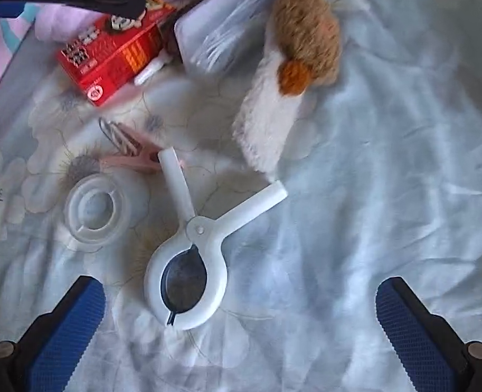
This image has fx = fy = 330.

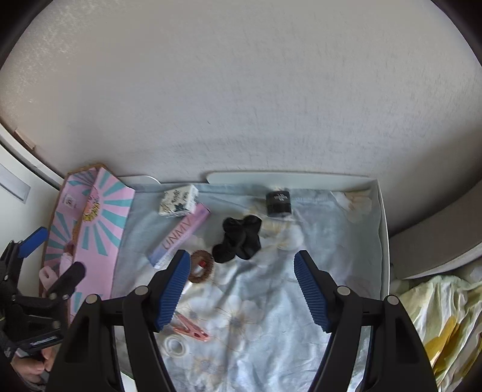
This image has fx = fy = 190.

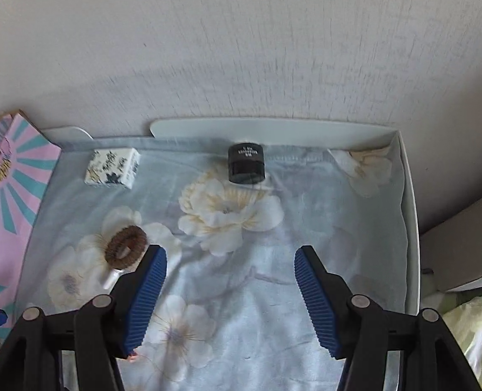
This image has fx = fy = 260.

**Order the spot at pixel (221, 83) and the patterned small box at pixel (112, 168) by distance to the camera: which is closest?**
spot at pixel (221, 83)

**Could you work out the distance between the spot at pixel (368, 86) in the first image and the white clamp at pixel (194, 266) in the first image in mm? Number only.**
144

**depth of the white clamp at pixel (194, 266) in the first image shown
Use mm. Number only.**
157

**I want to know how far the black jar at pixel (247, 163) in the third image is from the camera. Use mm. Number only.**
218

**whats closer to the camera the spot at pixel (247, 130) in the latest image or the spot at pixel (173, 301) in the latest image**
spot at pixel (173, 301) in the latest image

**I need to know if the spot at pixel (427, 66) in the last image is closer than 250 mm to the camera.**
yes

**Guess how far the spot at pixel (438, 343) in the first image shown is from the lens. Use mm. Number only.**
66

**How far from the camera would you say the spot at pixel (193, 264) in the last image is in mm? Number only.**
213

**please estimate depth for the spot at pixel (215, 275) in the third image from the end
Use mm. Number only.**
144

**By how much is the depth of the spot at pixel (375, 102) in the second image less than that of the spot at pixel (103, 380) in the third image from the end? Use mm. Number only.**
29

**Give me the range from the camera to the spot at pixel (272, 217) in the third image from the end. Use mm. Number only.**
162

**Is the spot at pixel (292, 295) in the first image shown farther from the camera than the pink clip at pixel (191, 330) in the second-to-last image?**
no

